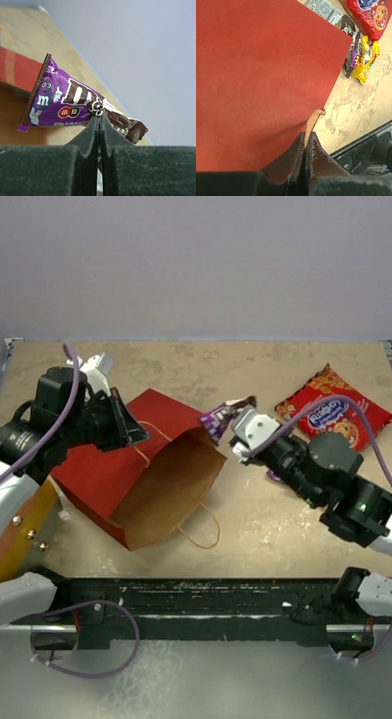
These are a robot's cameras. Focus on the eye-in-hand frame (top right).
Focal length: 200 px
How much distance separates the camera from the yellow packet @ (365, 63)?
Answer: 55.1 cm
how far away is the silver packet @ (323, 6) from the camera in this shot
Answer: 48.6 cm
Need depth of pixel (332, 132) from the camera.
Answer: 52.7 cm
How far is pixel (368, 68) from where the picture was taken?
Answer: 53.5 cm
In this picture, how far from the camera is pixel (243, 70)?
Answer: 17.7 cm
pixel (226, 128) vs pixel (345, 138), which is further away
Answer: Pixel (345, 138)
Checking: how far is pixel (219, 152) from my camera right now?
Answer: 15.5 cm
